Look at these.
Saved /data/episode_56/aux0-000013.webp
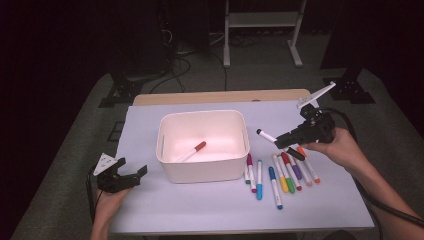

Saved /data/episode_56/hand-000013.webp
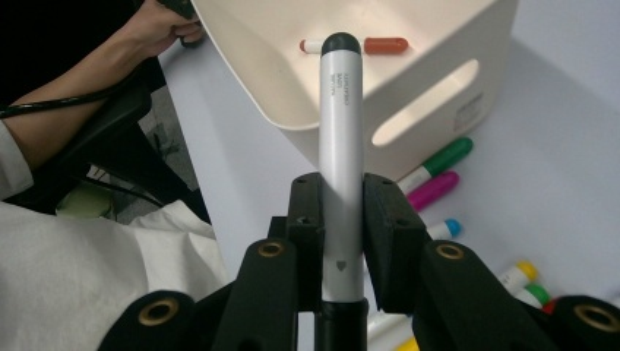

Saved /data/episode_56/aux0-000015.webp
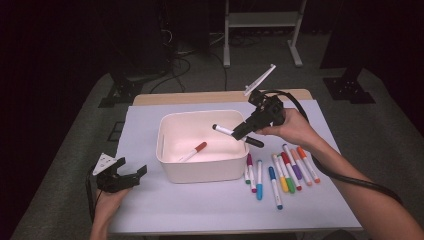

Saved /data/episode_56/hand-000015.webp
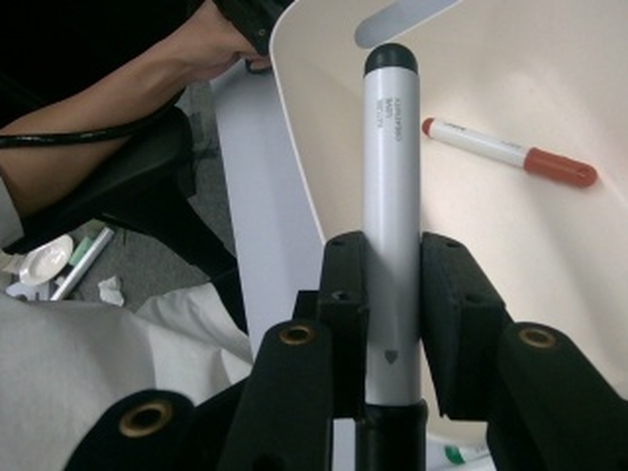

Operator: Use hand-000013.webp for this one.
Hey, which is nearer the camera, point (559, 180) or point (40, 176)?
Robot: point (559, 180)
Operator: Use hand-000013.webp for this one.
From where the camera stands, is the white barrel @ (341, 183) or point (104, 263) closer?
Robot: white barrel @ (341, 183)
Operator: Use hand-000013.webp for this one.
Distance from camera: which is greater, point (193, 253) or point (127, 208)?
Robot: point (127, 208)
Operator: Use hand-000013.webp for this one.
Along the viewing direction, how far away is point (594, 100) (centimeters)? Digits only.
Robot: 26.3
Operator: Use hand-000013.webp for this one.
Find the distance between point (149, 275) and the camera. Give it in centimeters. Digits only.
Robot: 41.1
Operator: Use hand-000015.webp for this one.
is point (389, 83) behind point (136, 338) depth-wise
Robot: no
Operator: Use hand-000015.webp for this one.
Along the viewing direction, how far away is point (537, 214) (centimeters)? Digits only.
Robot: 28.3
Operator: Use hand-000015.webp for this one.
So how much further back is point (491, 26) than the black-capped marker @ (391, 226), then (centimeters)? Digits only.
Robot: 20.4
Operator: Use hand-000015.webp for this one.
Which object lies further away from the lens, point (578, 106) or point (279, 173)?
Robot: point (279, 173)
